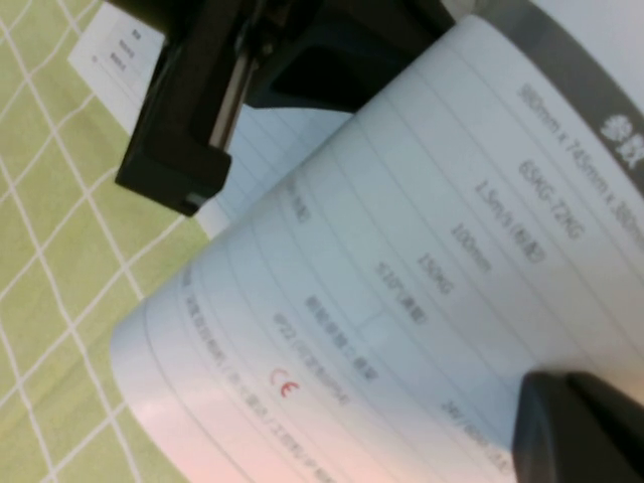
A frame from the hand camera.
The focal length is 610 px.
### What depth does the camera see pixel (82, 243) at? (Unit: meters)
0.289 meters.

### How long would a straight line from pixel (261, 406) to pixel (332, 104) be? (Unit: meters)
0.092 meters.

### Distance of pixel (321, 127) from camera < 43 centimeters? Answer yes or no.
Yes.

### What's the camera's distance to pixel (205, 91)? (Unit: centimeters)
13.1 centimeters.

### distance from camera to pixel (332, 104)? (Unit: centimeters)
17.8 centimeters.

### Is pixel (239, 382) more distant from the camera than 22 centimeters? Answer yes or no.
No.

